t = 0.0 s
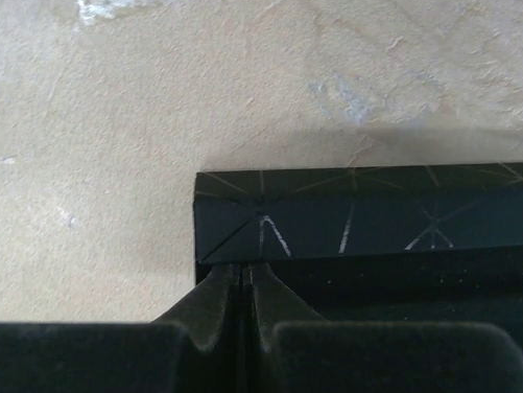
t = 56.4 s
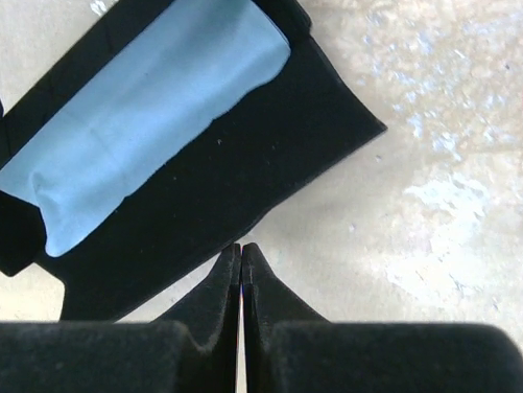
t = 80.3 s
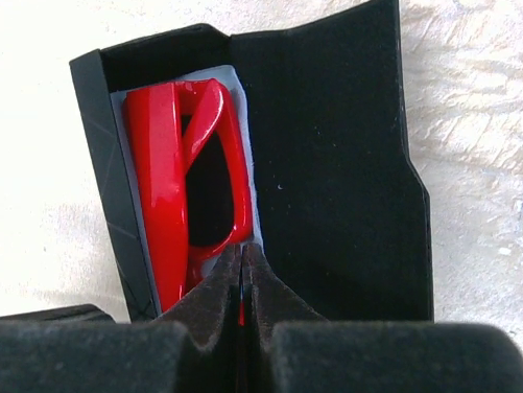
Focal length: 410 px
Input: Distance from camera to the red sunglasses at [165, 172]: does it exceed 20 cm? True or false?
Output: false
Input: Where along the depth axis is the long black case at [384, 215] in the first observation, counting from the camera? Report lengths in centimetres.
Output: 13.1 cm
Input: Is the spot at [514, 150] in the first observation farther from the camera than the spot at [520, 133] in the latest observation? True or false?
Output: true
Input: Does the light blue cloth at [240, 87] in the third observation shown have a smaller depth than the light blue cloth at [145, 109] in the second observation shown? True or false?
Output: true
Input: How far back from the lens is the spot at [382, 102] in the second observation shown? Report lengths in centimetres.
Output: 16.9 cm
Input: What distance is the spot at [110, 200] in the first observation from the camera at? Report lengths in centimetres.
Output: 14.1 cm
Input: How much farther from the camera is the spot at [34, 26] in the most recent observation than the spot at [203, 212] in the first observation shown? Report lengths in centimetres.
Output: 3.7 cm
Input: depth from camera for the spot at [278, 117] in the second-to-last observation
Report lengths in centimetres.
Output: 16.8 cm
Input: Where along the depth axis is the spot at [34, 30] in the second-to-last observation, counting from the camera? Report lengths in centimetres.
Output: 17.7 cm
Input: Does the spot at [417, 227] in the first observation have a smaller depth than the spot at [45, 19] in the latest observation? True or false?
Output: true
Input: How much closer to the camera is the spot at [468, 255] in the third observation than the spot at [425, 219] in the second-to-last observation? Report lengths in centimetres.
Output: 3.2 cm
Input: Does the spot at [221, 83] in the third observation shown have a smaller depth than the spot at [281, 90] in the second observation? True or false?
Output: true
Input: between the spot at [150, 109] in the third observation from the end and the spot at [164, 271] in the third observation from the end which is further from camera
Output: the spot at [164, 271] in the third observation from the end
